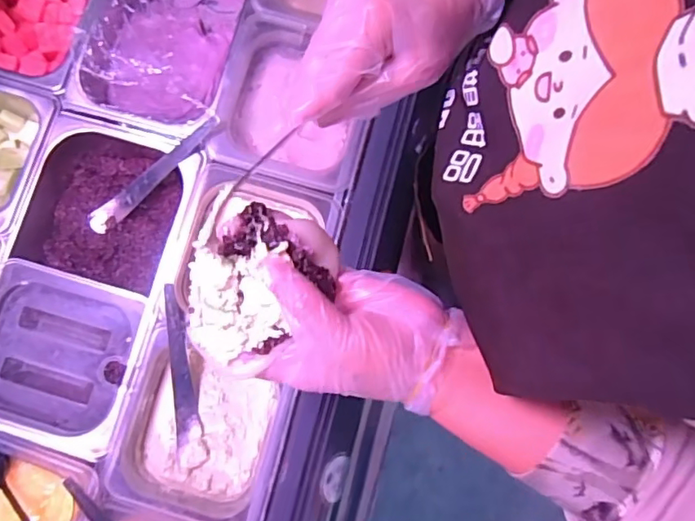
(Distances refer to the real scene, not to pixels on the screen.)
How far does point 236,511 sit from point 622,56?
49.7cm

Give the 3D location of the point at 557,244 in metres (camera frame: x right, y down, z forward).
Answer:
(0.092, -0.008, 0.258)

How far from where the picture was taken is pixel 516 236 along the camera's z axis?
27.9 cm

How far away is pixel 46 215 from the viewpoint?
1.952 feet

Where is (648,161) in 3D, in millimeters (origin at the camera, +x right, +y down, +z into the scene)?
(119, -41, 234)

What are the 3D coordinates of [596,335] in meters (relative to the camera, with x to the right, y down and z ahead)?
(0.100, 0.030, 0.242)

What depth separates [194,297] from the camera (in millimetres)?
344

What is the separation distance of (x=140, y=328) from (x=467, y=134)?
1.233 ft

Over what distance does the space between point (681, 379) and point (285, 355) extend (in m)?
0.208

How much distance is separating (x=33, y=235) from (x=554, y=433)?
556 mm

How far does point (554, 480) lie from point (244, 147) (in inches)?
16.25

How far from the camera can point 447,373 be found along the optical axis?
0.333 meters

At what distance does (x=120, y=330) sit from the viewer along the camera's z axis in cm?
54.4

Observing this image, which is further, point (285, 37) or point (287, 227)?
point (285, 37)

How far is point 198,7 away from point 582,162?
589 mm

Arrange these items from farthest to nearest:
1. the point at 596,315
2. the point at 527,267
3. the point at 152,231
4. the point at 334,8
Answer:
1. the point at 152,231
2. the point at 334,8
3. the point at 527,267
4. the point at 596,315

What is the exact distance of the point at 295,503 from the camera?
0.538 metres

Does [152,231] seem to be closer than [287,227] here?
No

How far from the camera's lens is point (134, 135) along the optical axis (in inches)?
22.08

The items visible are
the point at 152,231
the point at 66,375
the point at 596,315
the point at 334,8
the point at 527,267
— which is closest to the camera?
the point at 596,315

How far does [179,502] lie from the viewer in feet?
1.776

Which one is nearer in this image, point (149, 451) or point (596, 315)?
point (596, 315)

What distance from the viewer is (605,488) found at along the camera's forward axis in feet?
1.065
